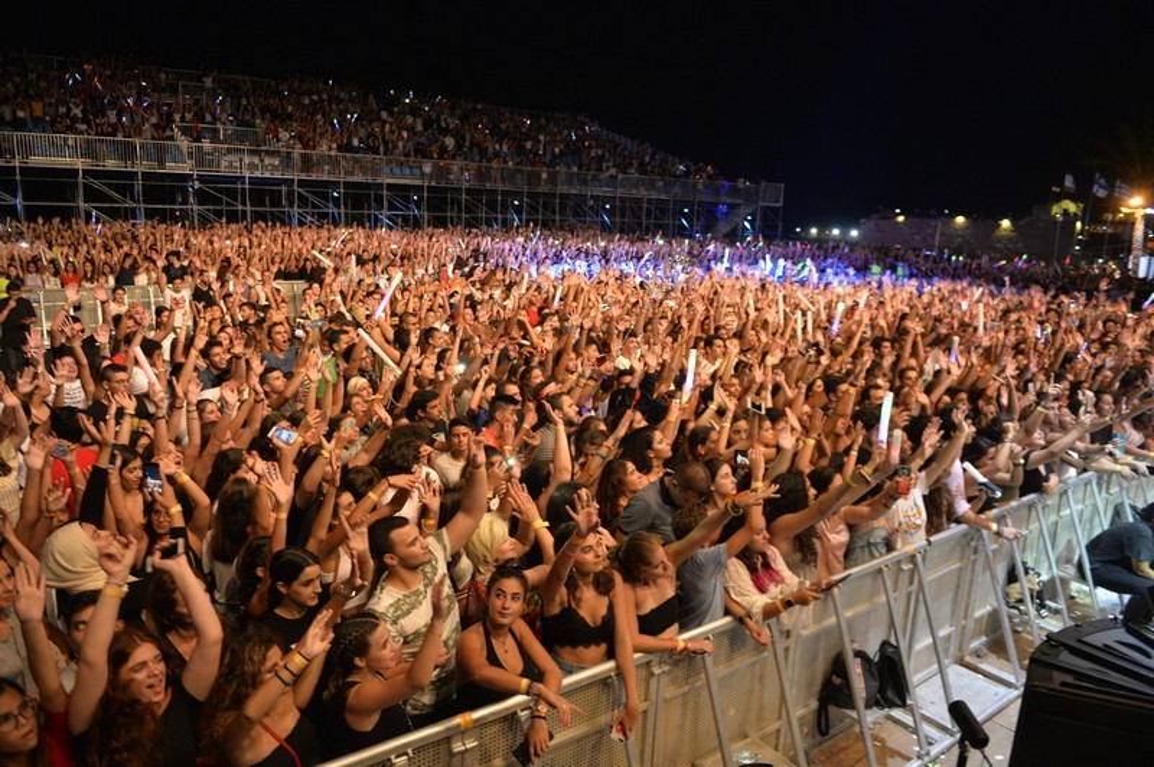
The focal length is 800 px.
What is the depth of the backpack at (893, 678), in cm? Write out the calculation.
Endpoints: (888, 639), (894, 708)
Physical span ≈ 36.7 cm
Span in pixels = √((894 - 888)² + (708 - 639)²) = 69 px
Depth = focal length · physical span / span in pixels = 800 · 36.7 / 69 = 425.5 cm
